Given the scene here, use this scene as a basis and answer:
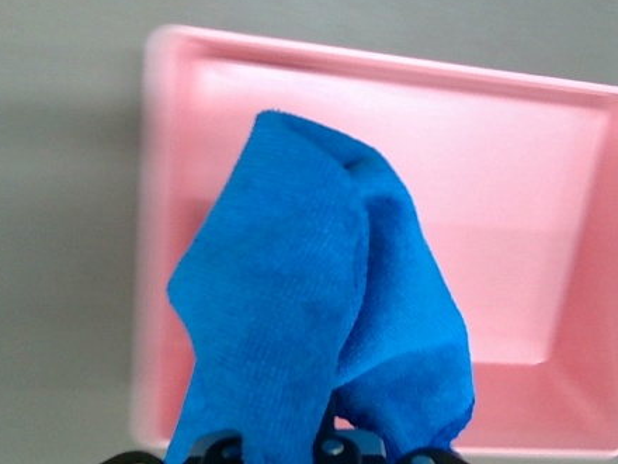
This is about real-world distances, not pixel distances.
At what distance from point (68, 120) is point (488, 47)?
287 millimetres

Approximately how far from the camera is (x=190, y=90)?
0.353m

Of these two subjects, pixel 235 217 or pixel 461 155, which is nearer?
pixel 235 217

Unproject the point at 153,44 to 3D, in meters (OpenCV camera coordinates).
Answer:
(-0.100, -0.121, 0.348)

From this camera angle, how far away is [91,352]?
1.347ft

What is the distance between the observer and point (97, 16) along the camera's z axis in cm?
34.1

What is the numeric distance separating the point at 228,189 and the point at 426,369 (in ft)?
0.257

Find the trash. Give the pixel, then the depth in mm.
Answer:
(312,318), 132 mm

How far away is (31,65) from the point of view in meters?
0.347

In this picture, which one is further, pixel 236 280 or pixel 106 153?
pixel 106 153

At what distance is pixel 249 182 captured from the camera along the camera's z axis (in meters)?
0.156

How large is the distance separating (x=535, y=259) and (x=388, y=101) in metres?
0.171

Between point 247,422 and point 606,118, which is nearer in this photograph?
point 247,422

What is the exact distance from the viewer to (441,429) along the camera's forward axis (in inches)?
6.62

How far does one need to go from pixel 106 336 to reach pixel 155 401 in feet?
0.298

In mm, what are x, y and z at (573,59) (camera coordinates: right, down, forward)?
(187, -122, 370)

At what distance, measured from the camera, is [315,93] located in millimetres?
364

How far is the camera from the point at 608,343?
38.0cm
